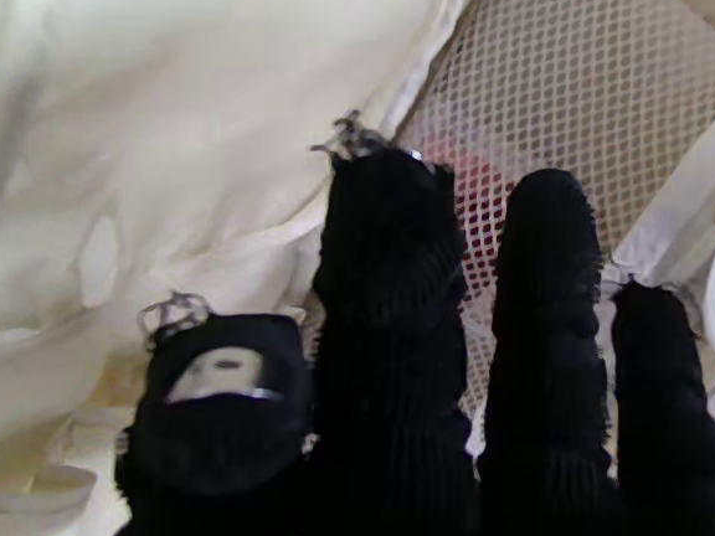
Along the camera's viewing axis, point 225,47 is 4.8in out.
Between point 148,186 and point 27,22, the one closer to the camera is point 27,22.
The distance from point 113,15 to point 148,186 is 1.4in.
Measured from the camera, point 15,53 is 3.8in away.
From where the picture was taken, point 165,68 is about 4.6in away.
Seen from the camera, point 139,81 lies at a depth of 4.5in.
